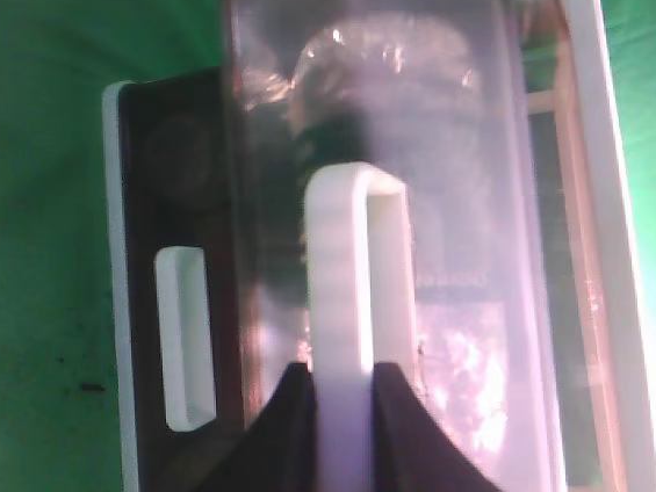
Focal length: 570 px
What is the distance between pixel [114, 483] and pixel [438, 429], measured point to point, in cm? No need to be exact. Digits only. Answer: 30
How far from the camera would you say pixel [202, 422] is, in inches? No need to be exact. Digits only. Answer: 12
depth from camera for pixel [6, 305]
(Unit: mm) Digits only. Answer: 283
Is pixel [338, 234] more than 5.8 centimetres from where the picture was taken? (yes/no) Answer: Yes.
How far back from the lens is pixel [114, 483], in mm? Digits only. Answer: 334
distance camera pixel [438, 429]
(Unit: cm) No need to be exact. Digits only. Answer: 9
